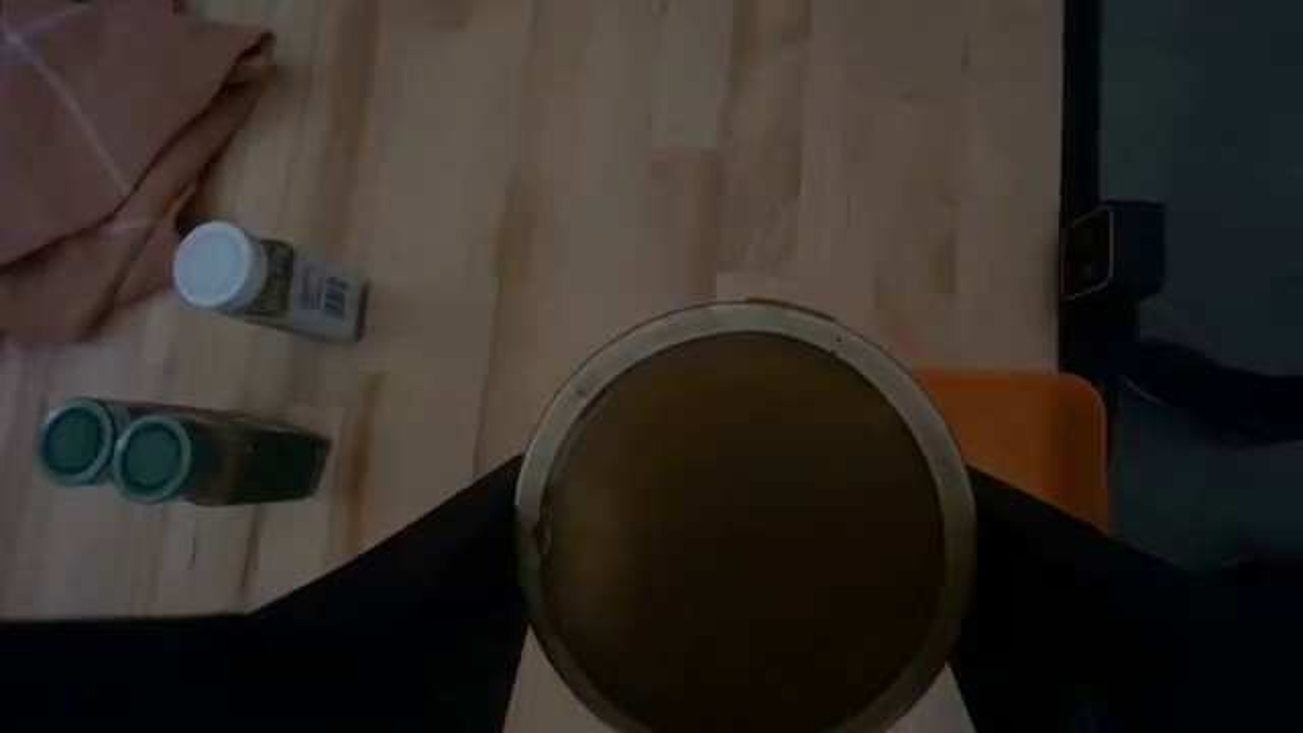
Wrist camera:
Tell me how wide the white-lidded jar is. Around 4.3cm
How far are the green lid located at (78,430) and the white-lidded jar located at (241,273) from each other? Around 11.5cm
What is the longest dimension of the white-lidded jar? Around 10.5cm
I want to know how far the green lid located at (78,430) is from the camera. Around 32.7cm
